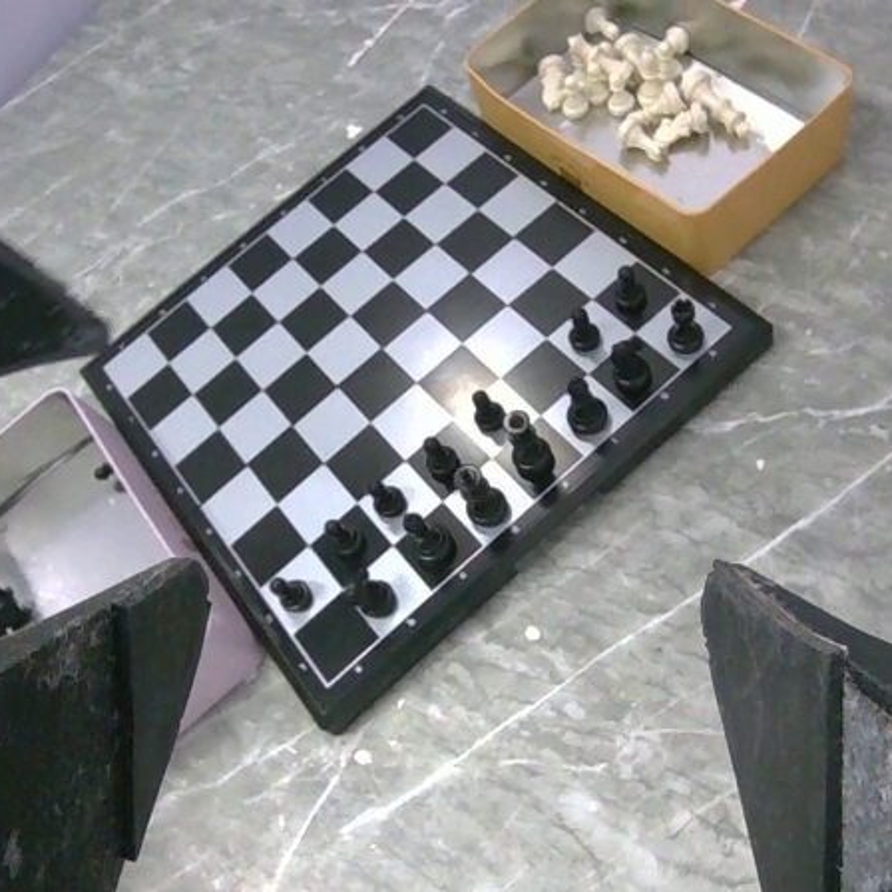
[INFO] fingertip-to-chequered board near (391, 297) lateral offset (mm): left by 48
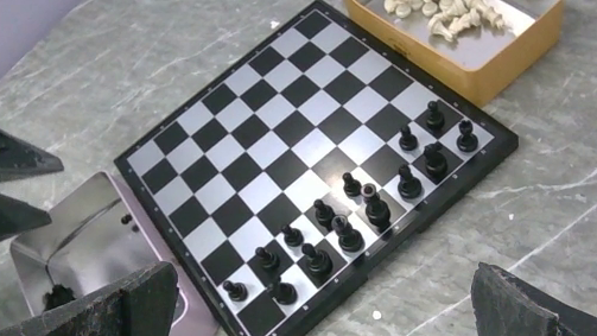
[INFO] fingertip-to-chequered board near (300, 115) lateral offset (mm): left by 36
